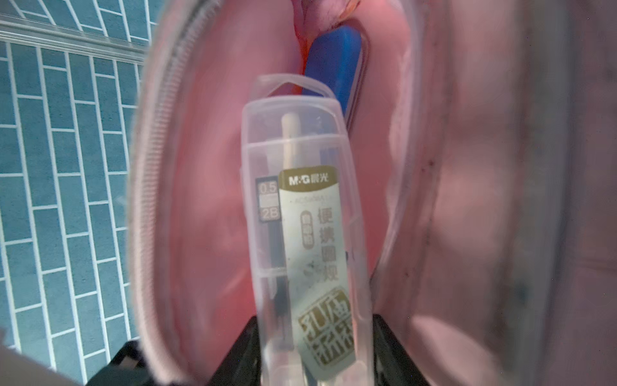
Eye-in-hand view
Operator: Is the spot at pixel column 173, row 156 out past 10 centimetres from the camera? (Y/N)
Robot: N
